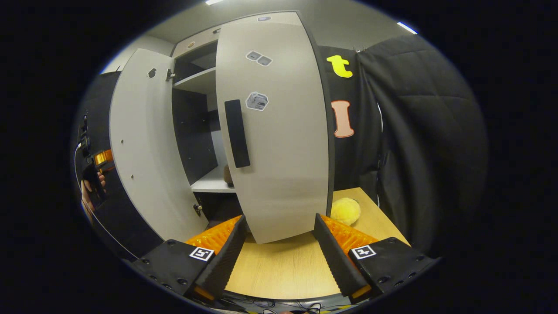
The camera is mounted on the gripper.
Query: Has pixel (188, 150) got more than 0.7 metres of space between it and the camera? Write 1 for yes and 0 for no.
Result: 0
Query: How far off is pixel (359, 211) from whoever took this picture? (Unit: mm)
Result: 547 millimetres
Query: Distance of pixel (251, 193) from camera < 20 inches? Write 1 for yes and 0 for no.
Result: 1
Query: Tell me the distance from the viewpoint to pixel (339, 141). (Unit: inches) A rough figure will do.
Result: 37 inches
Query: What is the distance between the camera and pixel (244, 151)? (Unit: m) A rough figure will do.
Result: 0.28 metres
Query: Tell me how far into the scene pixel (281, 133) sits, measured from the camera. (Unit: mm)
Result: 305 millimetres
